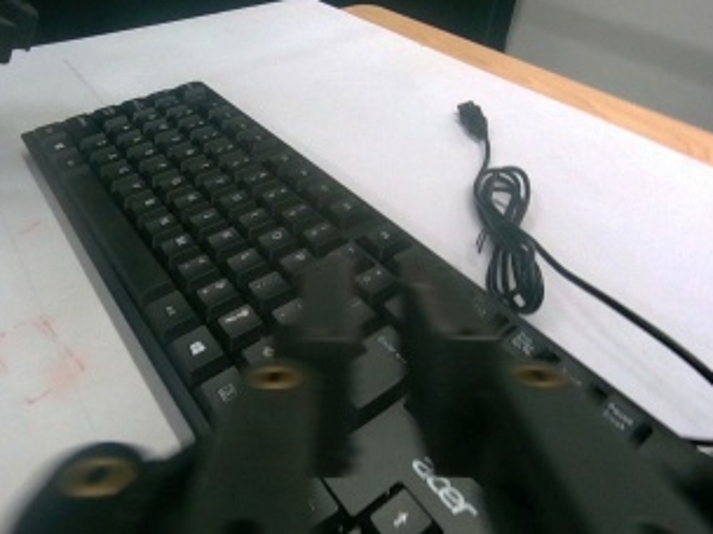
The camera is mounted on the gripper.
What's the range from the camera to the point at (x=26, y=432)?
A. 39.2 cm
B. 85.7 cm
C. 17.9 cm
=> C.
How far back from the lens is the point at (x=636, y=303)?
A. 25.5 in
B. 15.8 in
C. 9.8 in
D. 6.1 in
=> C.
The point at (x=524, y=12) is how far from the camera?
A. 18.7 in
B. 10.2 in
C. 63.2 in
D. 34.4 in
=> C.
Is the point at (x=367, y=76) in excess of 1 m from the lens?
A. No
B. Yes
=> A.
